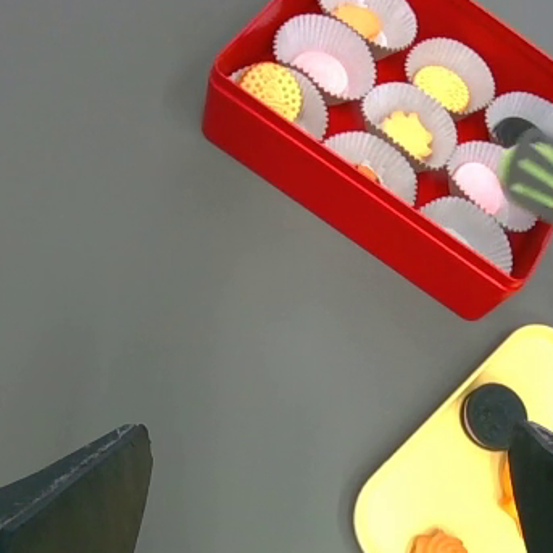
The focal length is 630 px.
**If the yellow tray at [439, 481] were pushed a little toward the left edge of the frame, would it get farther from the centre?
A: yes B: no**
B

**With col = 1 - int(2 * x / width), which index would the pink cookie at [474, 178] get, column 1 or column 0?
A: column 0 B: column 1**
A

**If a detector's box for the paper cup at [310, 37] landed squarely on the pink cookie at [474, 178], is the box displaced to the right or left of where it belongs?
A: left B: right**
B

